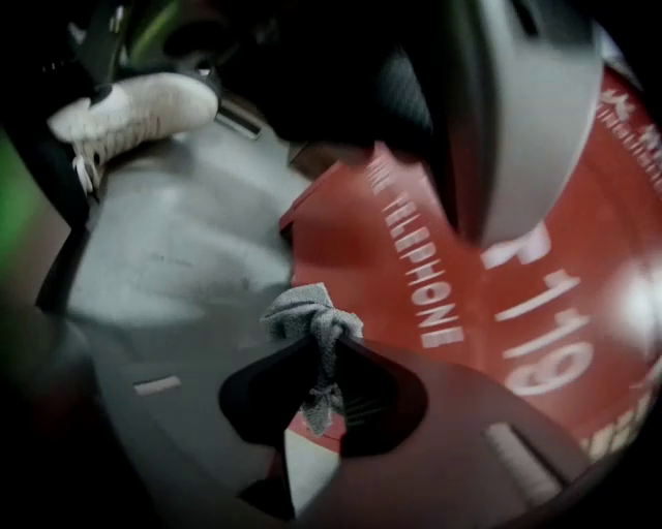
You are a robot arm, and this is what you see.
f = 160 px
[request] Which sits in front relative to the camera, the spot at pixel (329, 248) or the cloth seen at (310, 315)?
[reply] cloth seen at (310, 315)
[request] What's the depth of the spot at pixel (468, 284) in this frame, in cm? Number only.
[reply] 8.0
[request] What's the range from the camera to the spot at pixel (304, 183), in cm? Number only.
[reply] 40.0
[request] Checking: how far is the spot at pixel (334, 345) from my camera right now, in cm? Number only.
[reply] 10.0
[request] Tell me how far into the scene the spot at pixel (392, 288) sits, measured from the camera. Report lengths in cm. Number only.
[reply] 11.5
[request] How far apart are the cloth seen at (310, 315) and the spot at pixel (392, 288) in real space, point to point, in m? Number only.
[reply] 0.066
